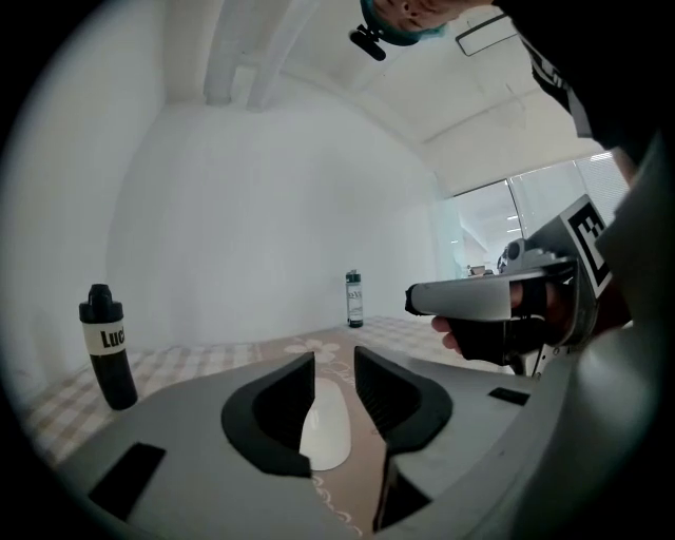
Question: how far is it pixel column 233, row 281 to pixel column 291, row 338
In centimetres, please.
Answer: About 30.0cm.

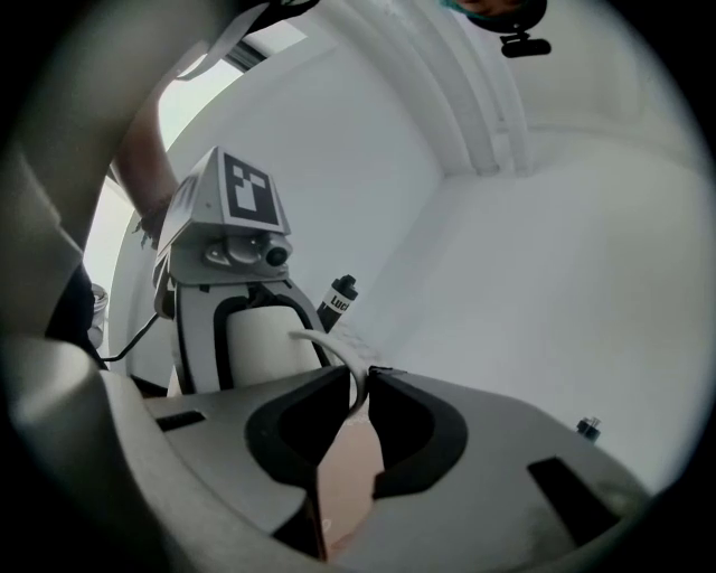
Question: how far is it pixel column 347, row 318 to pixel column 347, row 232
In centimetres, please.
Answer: About 46.5cm.

